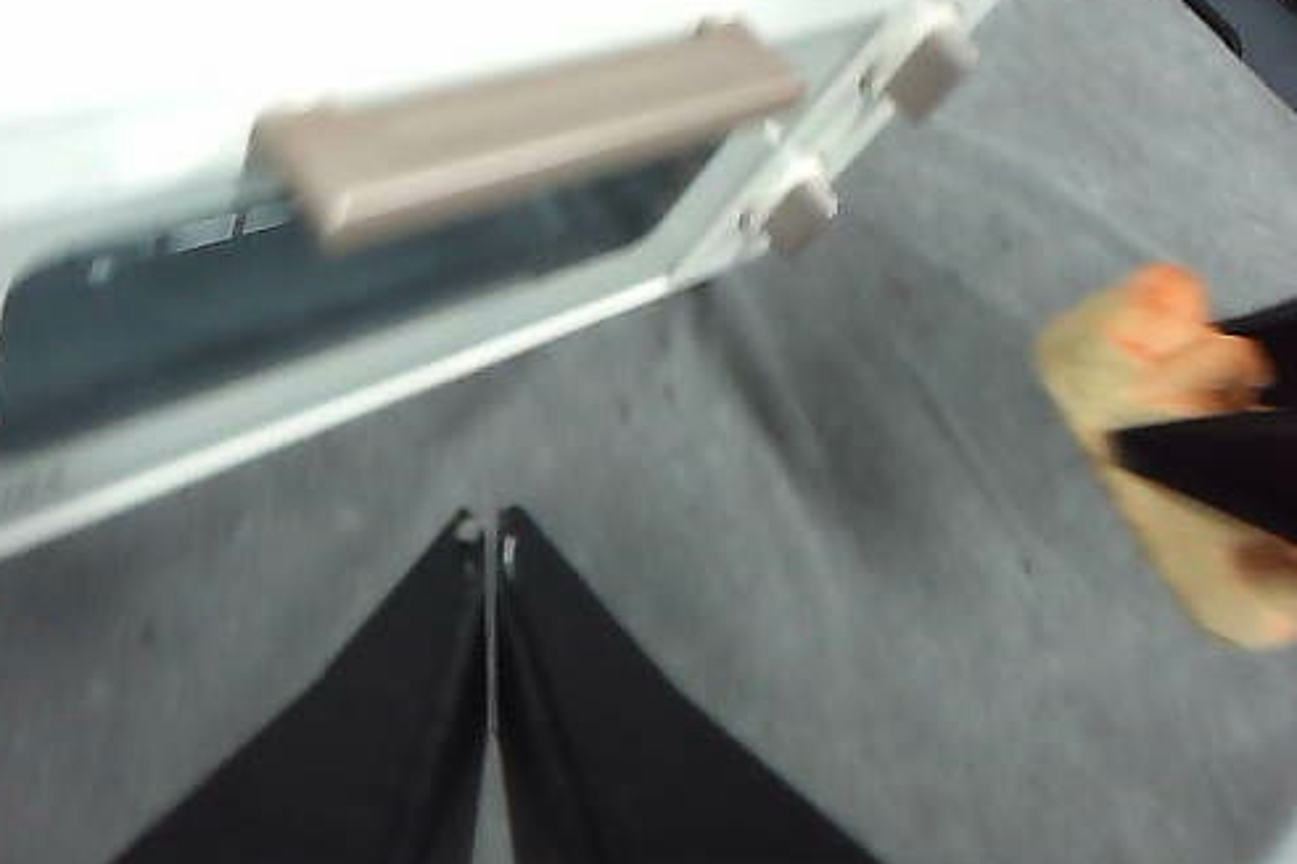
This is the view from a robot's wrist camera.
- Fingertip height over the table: 9.6 inches
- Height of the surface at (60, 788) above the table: 0.0 inches
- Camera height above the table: 13.8 inches
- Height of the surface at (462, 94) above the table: 7.4 inches
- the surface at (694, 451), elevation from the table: 0.0 inches
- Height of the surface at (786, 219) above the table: 2.9 inches
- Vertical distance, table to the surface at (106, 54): 8.0 inches
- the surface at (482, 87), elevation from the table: 7.4 inches
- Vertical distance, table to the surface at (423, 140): 7.5 inches
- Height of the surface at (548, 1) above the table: 8.0 inches
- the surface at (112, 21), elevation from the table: 8.0 inches
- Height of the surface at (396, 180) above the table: 7.5 inches
